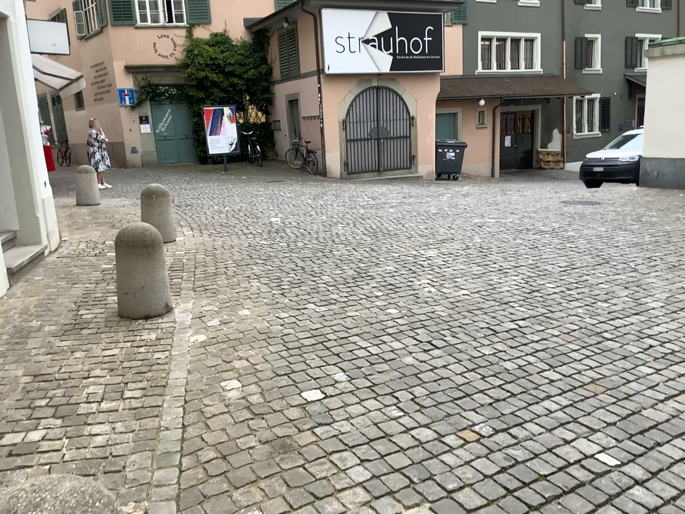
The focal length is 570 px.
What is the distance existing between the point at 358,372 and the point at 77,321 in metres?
2.18

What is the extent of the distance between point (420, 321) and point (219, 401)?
1.68 metres

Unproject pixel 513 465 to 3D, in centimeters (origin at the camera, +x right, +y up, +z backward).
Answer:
(74, -87, -238)

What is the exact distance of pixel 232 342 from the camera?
3.68m

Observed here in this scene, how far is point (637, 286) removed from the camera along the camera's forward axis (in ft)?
16.3

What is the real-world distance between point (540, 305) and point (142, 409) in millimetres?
3043

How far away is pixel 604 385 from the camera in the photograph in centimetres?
313

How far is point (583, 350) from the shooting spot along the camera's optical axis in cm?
360

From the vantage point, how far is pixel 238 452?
2473 mm

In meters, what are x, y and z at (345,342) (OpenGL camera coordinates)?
(0.05, -0.55, -3.67)

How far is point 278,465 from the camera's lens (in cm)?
237

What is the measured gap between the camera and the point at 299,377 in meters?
3.18

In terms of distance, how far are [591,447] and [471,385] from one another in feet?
2.32

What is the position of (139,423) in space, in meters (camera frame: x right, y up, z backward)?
(-0.95, -0.79, -2.73)

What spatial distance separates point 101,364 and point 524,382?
2448mm

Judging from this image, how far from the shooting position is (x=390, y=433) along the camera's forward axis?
2.62 m

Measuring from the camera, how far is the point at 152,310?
13.9ft

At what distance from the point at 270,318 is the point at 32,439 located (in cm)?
181
